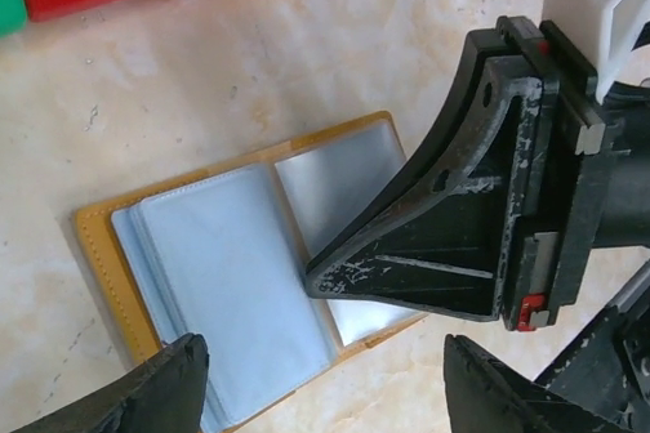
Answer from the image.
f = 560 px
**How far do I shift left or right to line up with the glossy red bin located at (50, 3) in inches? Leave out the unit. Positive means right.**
-3.4

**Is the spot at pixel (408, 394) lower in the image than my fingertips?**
yes

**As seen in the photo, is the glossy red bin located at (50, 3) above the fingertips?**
yes

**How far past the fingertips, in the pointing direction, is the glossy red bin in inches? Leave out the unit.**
3.7

